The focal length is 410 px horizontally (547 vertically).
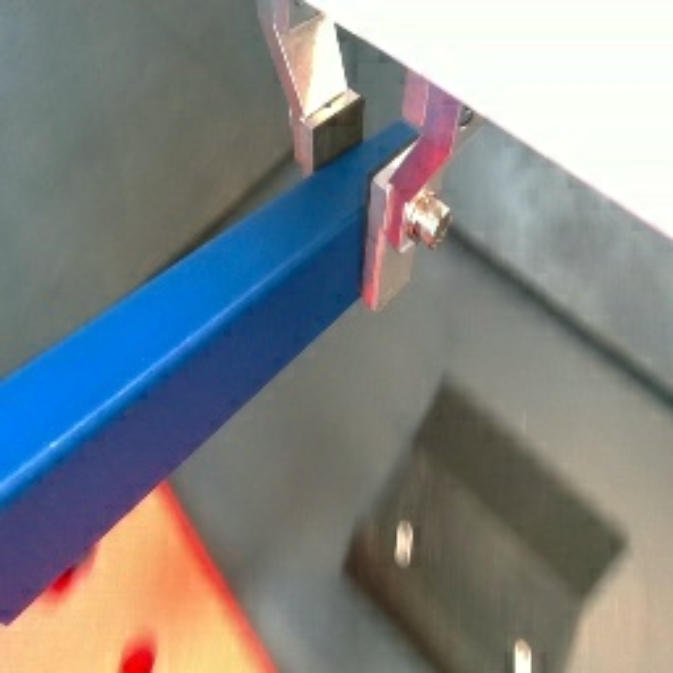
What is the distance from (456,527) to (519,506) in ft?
0.125

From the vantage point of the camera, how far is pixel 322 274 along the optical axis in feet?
0.408

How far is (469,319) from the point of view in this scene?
0.323 metres

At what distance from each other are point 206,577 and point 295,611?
0.065 meters

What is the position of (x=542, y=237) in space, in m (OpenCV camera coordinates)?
(0.170, -0.060, 0.325)

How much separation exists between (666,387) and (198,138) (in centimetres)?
38.2

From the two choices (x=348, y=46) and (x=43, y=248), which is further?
(x=348, y=46)

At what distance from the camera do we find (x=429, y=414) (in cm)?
26.2

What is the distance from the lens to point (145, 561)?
0.619 ft

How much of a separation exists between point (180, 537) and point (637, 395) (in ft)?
1.059

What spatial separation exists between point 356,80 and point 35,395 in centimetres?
36.1

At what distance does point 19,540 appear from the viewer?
0.274 feet

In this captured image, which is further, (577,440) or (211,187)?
(211,187)

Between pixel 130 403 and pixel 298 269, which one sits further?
pixel 298 269

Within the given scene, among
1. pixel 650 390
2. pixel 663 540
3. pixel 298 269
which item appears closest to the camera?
pixel 298 269

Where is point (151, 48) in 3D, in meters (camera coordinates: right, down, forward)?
(-0.130, -0.160, 0.300)

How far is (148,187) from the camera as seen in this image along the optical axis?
0.305 m

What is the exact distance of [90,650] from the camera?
0.173 meters

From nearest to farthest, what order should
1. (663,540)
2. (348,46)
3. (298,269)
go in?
(298,269), (663,540), (348,46)

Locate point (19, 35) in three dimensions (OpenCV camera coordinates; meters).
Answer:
(-0.191, -0.141, 0.253)

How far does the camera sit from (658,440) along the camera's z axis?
28.9 cm

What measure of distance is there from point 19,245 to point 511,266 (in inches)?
13.95

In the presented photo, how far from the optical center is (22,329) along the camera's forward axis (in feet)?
0.864
